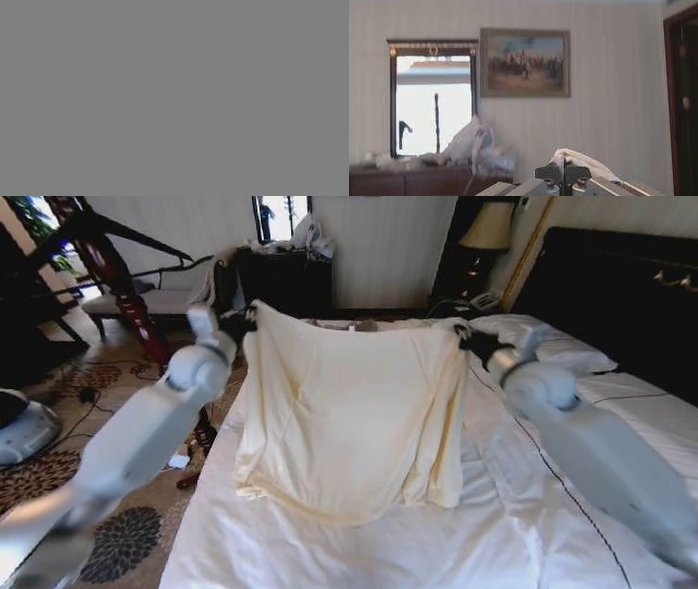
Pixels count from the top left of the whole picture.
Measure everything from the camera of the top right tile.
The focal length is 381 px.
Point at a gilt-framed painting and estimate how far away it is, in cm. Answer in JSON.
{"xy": [525, 63], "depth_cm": 335.8}
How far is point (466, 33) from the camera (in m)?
3.283
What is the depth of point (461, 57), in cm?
321.5
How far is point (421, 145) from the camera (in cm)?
308.4
